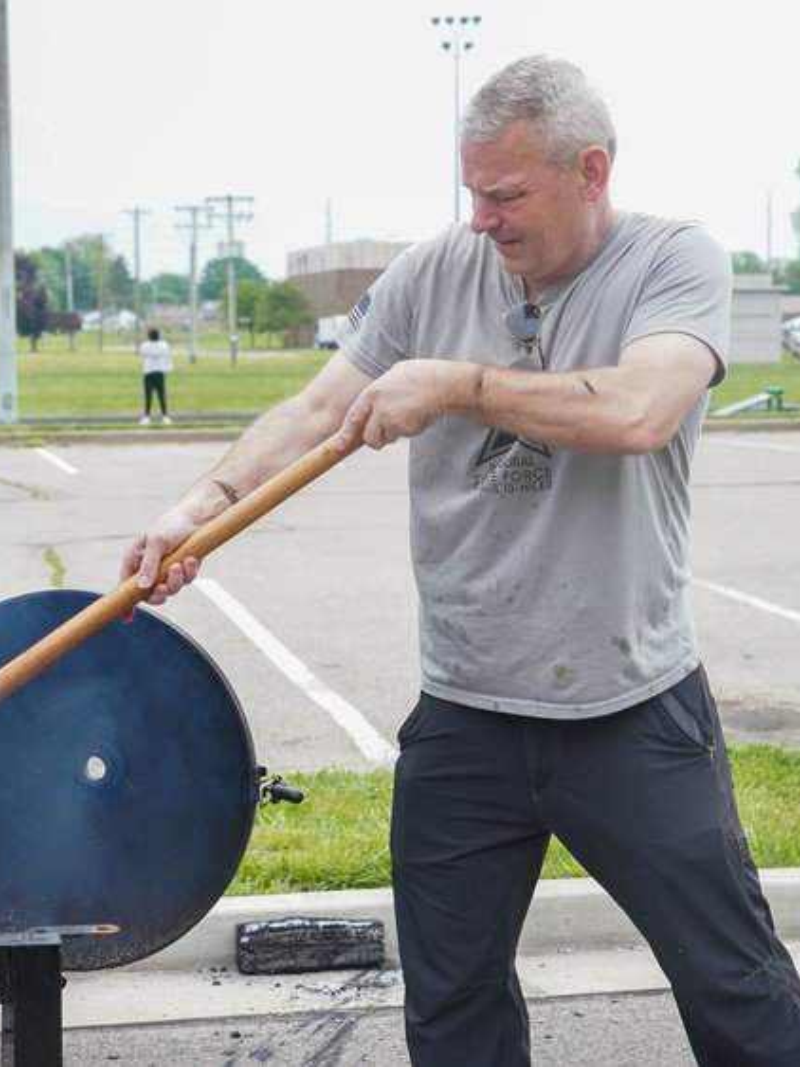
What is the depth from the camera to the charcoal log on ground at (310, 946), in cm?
418.8
